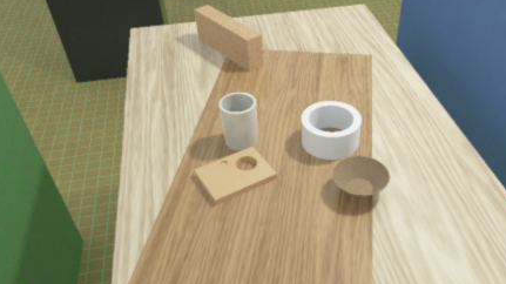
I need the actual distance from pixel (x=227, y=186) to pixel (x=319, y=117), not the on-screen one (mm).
215 mm
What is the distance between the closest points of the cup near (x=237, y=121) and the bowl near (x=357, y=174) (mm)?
155 mm
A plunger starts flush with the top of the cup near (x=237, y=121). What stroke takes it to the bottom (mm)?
72 mm
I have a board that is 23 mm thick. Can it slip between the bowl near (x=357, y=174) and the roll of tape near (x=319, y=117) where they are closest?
yes
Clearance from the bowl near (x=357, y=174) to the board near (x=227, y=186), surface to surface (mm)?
90 mm
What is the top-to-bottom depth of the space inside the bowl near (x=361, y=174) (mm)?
28 mm
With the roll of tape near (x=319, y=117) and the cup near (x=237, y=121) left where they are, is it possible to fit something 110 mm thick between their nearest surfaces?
no
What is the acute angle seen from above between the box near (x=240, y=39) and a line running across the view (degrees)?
52 degrees
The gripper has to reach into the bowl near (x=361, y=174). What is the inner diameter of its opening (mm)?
84 mm
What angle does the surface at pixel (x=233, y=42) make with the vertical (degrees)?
0 degrees
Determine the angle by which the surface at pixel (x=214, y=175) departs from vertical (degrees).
90 degrees
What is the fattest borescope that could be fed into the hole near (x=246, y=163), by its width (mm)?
35 mm
